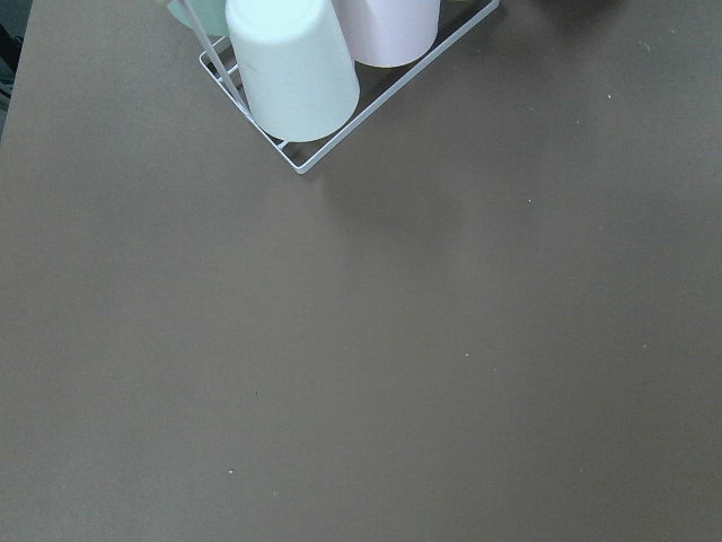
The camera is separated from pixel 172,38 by 455 millimetres.
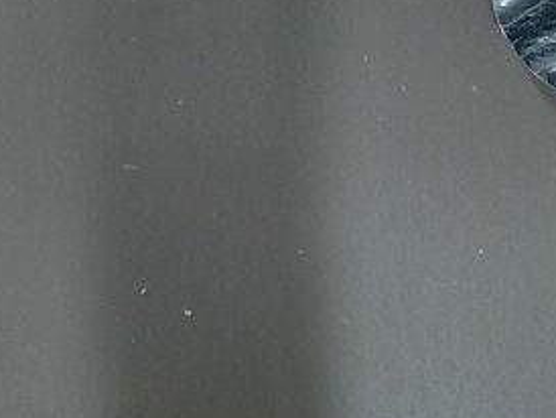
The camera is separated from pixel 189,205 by 381 millimetres.
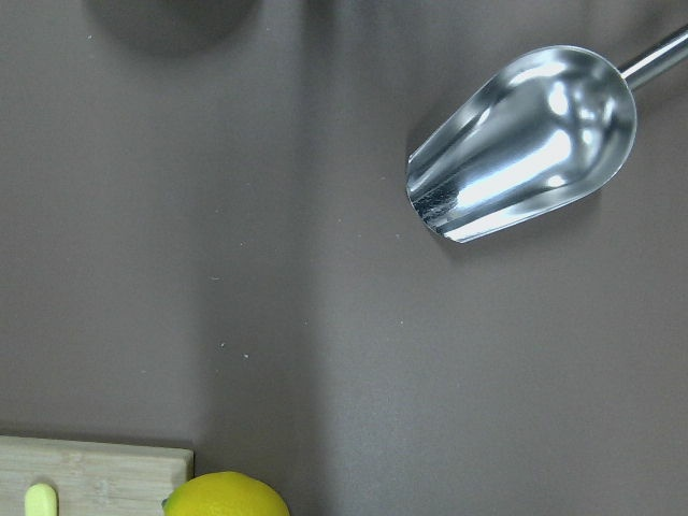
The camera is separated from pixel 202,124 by 367 millimetres.
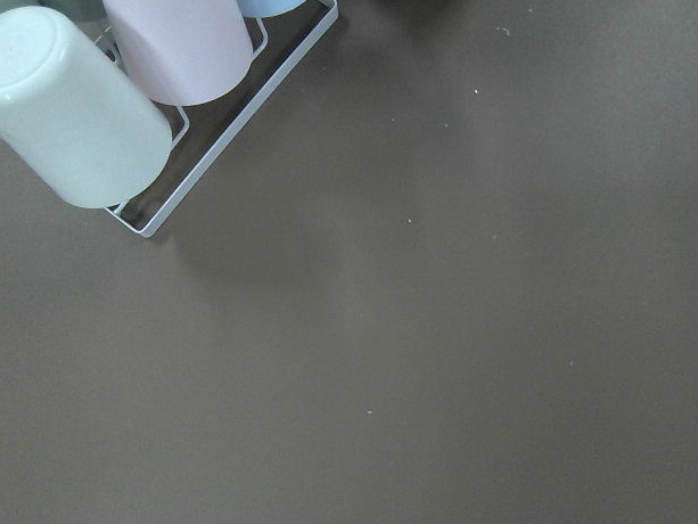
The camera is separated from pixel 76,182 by 275 millimetres.
